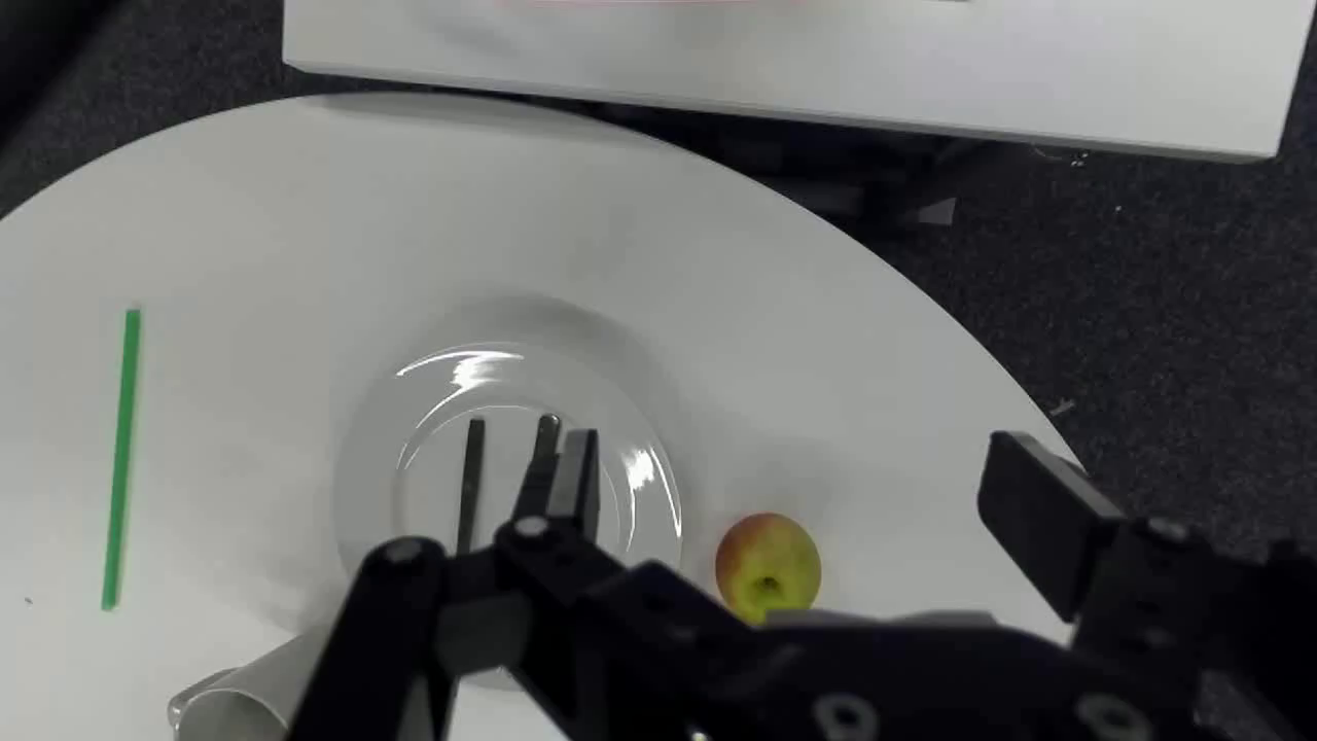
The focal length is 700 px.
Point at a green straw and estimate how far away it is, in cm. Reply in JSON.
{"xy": [135, 315], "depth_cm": 53.8}
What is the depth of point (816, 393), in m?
0.470
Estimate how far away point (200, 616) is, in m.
0.565
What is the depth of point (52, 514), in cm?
57.5
